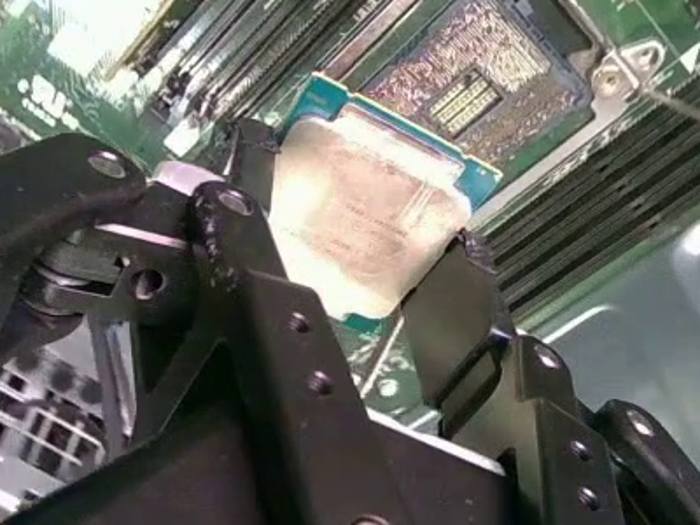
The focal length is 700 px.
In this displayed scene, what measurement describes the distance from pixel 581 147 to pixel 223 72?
4.49 inches

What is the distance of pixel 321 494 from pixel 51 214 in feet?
0.16

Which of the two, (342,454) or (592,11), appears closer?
(342,454)

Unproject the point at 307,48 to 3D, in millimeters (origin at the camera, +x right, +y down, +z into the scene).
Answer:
(-12, -62, 200)

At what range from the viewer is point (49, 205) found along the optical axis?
0.282 feet

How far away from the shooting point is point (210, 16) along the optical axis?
0.632ft

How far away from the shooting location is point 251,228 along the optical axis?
0.11 metres

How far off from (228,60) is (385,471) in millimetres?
157

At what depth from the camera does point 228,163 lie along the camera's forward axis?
0.13 metres

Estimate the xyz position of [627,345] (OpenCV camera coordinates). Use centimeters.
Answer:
(9.2, 2.8, 23.6)

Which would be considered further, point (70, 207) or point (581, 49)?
point (581, 49)

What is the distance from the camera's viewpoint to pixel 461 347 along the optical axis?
0.13 metres

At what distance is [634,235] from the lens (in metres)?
0.24

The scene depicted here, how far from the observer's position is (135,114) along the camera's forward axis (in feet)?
0.70

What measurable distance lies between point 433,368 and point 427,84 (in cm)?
9.9

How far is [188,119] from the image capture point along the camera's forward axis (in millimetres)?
200

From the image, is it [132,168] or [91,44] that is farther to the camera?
[91,44]
